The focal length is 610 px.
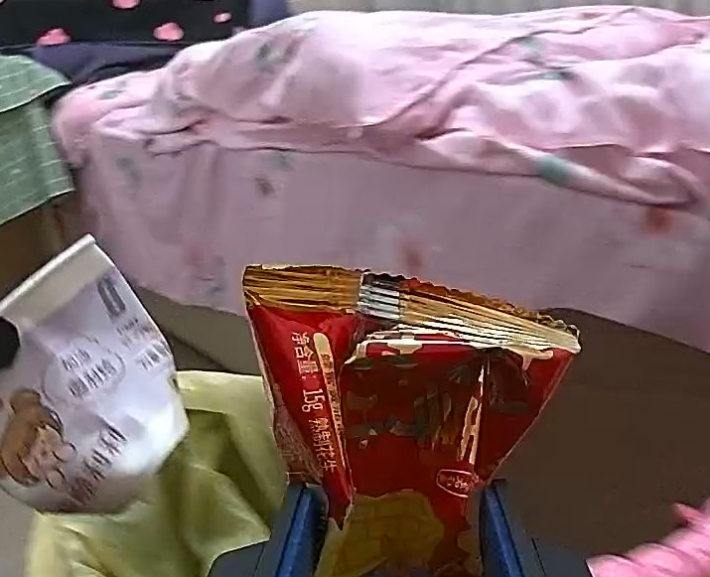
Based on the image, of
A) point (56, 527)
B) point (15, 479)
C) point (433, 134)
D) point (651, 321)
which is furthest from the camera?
point (433, 134)

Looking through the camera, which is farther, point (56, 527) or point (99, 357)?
point (56, 527)

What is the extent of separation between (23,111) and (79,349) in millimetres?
1491

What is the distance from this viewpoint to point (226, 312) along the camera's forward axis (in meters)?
1.19

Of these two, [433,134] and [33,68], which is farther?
[33,68]

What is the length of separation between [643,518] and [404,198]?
50.9 centimetres

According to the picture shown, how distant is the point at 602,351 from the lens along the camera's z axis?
43.3cm

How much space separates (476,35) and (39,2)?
4.881 feet

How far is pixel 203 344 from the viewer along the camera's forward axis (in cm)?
134.1

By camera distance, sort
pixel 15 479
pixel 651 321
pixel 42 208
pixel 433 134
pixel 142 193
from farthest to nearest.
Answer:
pixel 42 208 > pixel 142 193 > pixel 433 134 > pixel 651 321 > pixel 15 479

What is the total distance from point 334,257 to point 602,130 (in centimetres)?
44.1

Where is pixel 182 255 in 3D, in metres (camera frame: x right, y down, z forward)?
(-0.357, -0.071, 1.238)

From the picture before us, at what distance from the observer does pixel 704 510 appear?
0.893ft

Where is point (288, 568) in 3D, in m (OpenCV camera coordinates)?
(-0.011, 0.044, 0.089)

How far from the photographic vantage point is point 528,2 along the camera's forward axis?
7.600 feet

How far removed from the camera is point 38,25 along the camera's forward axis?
1581 mm

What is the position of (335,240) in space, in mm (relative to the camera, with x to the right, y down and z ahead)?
(-28, -67, 859)

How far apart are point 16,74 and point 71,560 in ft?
4.87

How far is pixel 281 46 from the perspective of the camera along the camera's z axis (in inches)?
32.25

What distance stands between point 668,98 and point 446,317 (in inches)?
19.65

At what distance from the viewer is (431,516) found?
0.380ft

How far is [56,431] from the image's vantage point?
0.20 m

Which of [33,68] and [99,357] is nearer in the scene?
[99,357]
